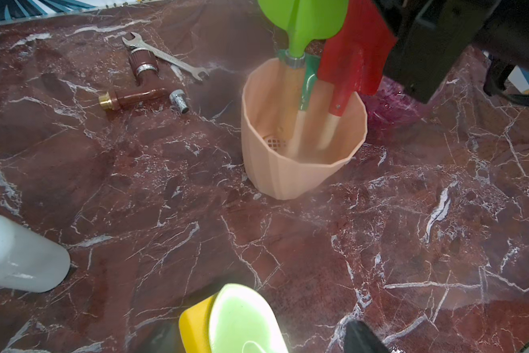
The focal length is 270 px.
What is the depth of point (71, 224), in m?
0.315
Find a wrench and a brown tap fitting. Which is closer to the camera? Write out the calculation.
Wrench: at (175, 61), depth ≈ 43.4 cm
Brown tap fitting: at (154, 87), depth ≈ 38.7 cm
Depths: 38.7 < 43.4
Closer to the camera: brown tap fitting
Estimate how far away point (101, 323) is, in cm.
28.2
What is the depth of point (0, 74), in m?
0.378
